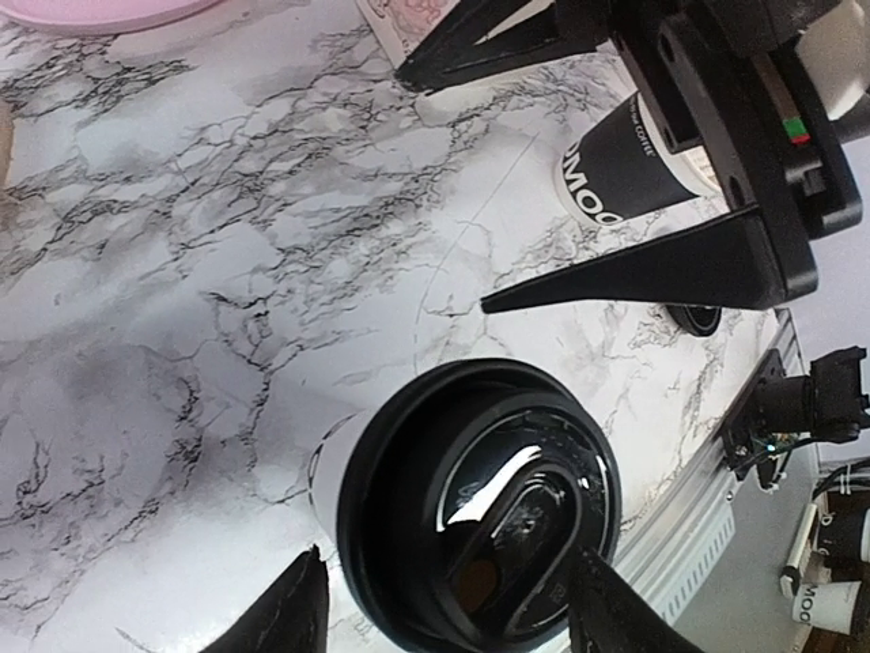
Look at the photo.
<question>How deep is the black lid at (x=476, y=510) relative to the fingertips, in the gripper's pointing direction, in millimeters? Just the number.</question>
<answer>11</answer>
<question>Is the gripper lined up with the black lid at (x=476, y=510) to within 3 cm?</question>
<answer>yes</answer>
